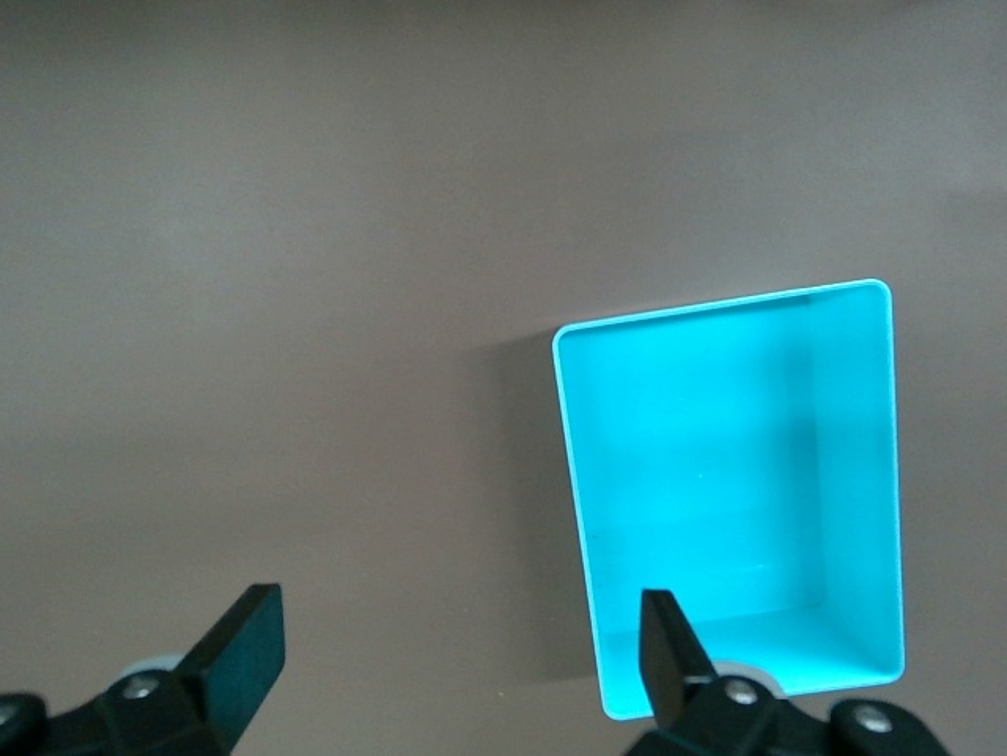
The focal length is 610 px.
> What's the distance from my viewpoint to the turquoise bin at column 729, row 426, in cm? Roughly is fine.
Maybe 54 centimeters.
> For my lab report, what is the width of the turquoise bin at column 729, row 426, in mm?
About 257 millimeters, judging by the image.
